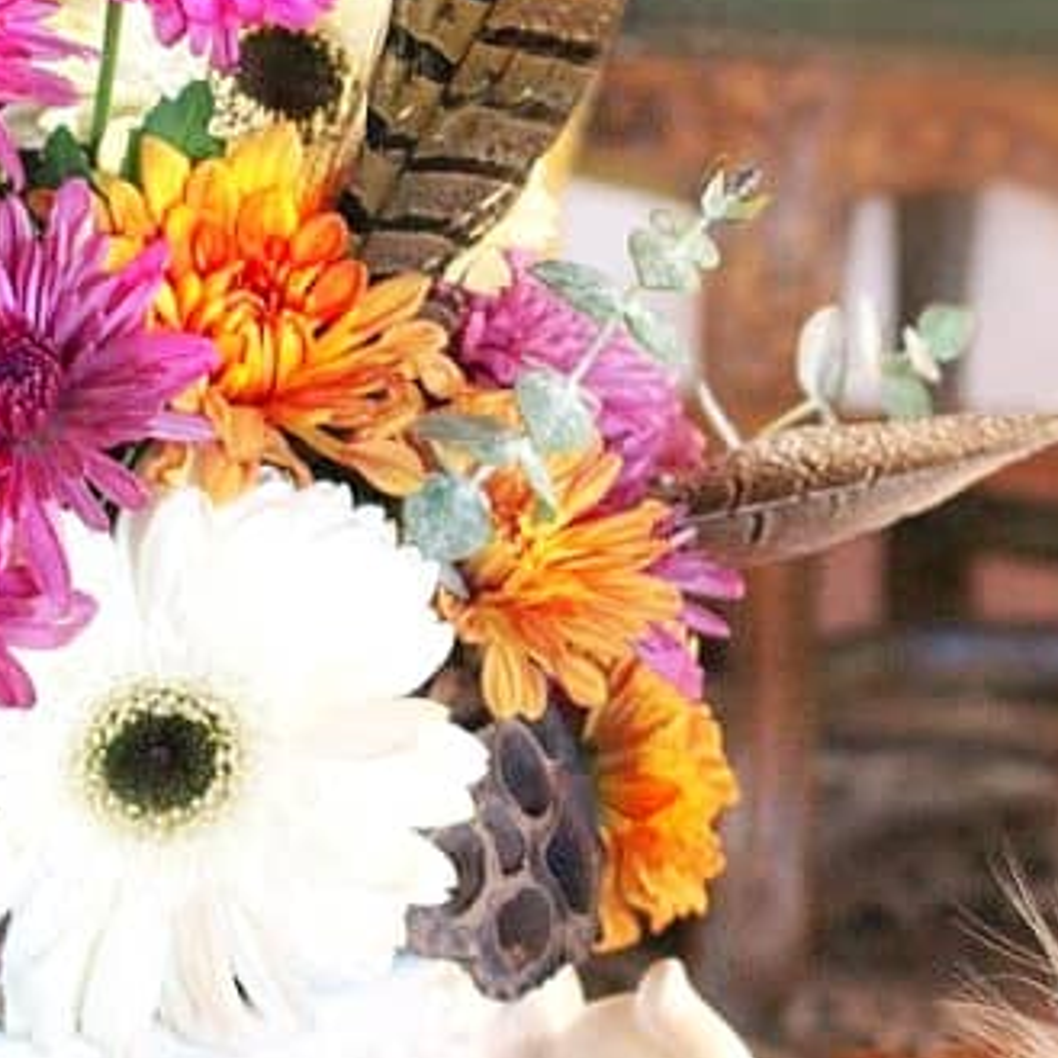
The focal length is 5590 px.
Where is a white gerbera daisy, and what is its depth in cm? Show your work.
Position in the image: (207, 773)
Endpoints: (20, 1030), (387, 525)
Span in pixels = √((387 - 20)² + (1030 - 525)²) = 624 px
Physical span ≈ 10.1 cm
Depth = focal length × physical span / span in pixels = 5590 × 10.1 / 624 = 90.5 cm
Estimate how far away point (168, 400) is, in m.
0.885
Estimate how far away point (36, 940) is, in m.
0.901
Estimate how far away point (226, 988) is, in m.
0.911
